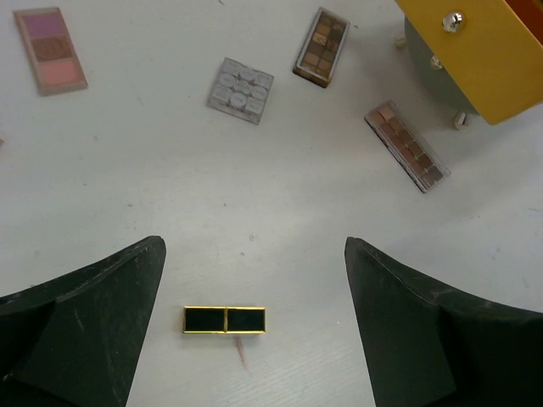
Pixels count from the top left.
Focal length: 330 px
* **farther from camera (the point at column 38, row 112 vs the short eyeshadow palette at column 321, row 47):** the short eyeshadow palette at column 321, row 47
* **depth of the long eyeshadow palette at column 406, row 147:** 44.3 cm
* **the black-and-gold lipstick tube at column 224, row 320 camera depth:** 29.8 cm
* **more distant of the point at column 237, row 349 / the worktop at column 281, row 187:** the worktop at column 281, row 187
* **measured depth of the point at column 162, row 37:** 40.5 cm
